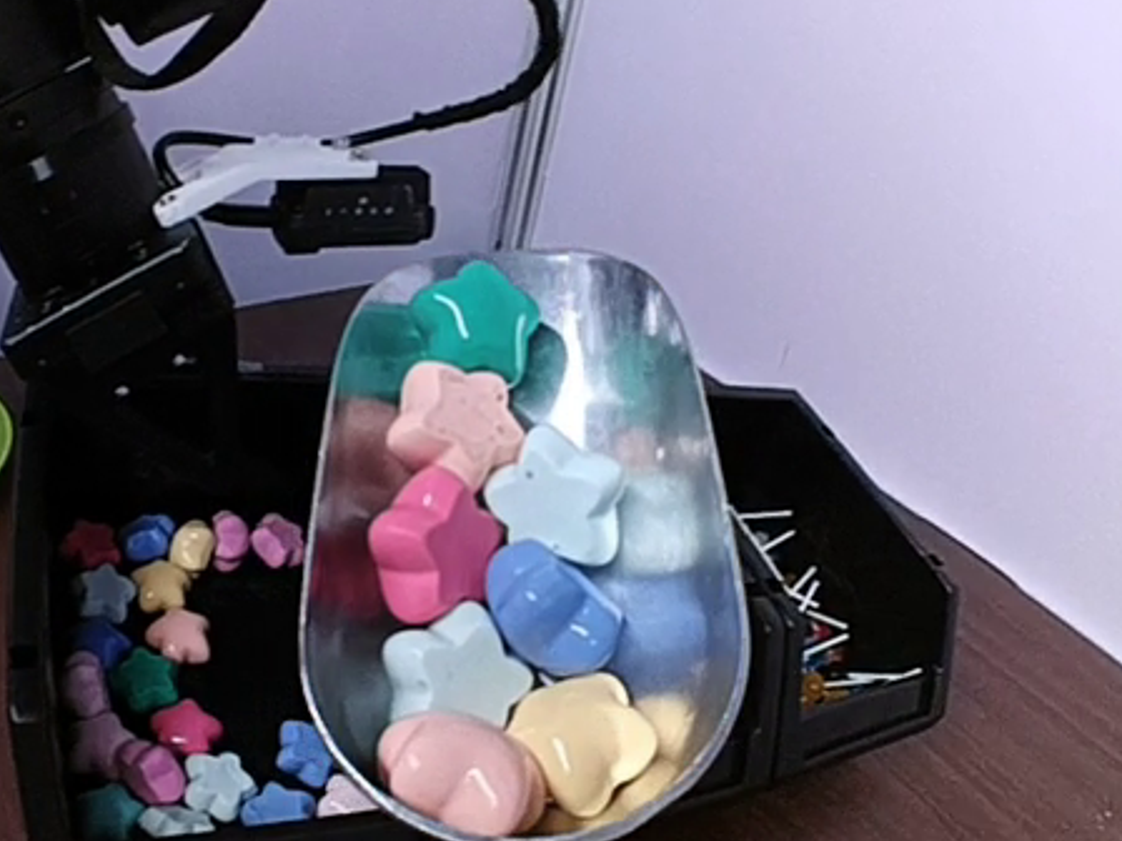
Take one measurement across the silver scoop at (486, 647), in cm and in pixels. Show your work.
True size ≈ 5.5 cm
Edges: (301, 647), (747, 647)
Apparent size = 747 − 301 = 446 px
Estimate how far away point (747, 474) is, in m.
0.435
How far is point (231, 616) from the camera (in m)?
0.295
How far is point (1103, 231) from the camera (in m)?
0.432
